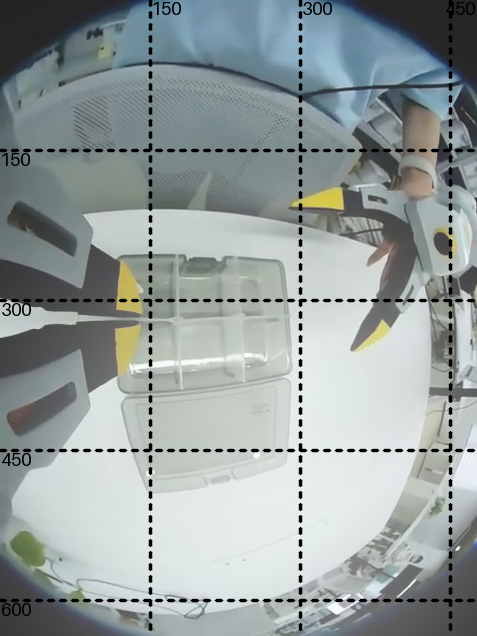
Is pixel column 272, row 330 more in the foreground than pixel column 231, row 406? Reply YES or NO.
NO.
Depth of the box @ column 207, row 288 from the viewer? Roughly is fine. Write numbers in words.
Twenty-two centimetres.
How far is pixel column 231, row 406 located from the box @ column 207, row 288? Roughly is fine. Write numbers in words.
Twelve centimetres.
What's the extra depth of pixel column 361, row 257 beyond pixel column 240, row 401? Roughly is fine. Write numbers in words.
Thirteen centimetres.
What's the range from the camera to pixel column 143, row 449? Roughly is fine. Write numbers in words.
Sixteen centimetres.
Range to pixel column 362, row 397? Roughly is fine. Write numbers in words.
Twenty-nine centimetres.
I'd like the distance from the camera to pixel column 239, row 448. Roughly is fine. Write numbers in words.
Nineteen centimetres.
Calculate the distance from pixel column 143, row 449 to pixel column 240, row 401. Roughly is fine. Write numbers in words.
Eleven centimetres.
